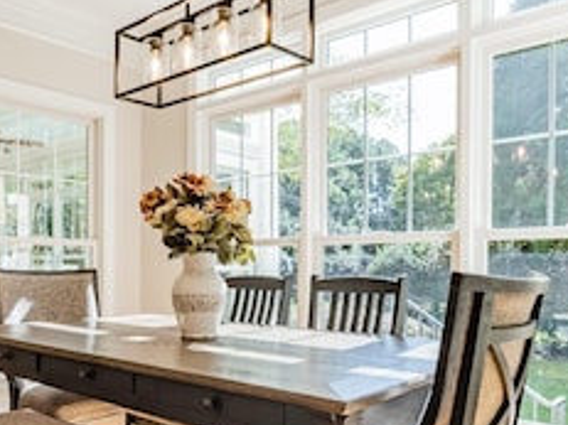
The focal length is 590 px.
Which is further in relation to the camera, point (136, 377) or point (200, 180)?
point (200, 180)

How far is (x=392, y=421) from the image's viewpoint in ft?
4.44

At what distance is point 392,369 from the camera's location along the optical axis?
1485mm

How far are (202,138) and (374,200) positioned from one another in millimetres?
1421

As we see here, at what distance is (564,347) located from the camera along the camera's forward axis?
2.57 metres

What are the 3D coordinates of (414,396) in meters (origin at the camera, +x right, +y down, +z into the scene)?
(0.32, 0.46, 1.44)

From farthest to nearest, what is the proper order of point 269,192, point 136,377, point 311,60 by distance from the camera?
point 269,192, point 311,60, point 136,377

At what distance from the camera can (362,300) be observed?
2.40 m

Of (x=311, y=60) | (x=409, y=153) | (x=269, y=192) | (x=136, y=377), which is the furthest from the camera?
(x=269, y=192)

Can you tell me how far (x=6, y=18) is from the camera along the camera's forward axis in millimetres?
3692

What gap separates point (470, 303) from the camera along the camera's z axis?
117 cm

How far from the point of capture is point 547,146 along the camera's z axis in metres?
2.66

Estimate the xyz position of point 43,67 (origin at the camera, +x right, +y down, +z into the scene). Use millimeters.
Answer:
(-1572, -907, 3873)

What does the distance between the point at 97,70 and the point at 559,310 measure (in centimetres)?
330

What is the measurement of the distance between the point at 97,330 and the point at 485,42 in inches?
82.8

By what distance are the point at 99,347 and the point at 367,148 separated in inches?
77.2

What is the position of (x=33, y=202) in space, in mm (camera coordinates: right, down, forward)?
(-1679, -42, 3876)

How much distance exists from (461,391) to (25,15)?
3.63 m

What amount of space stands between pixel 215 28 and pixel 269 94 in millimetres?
1605

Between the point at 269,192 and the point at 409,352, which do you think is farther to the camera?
the point at 269,192

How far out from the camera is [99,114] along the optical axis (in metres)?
4.19

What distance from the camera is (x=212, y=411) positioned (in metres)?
1.37
